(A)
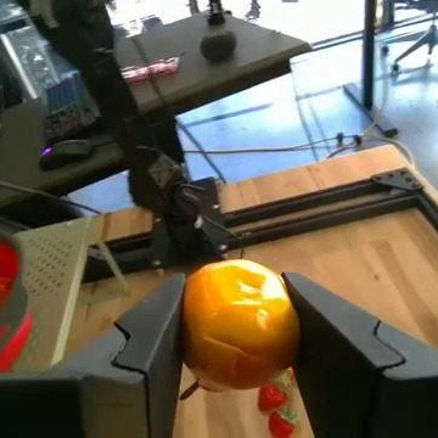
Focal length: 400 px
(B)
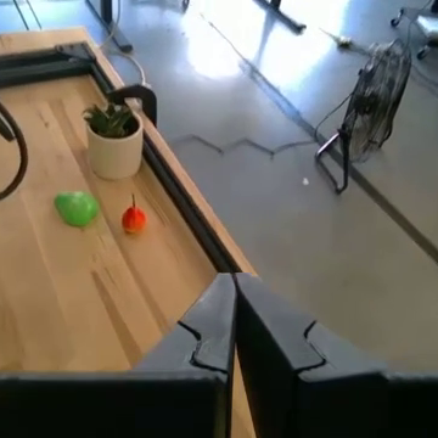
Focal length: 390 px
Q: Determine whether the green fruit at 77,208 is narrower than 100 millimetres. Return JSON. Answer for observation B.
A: {"value": true}
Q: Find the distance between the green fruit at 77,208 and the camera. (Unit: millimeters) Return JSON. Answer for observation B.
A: {"value_mm": 501}
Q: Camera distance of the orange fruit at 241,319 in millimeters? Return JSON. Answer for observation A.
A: {"value_mm": 84}
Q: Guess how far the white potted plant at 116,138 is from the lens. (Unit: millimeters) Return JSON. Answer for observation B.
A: {"value_mm": 532}
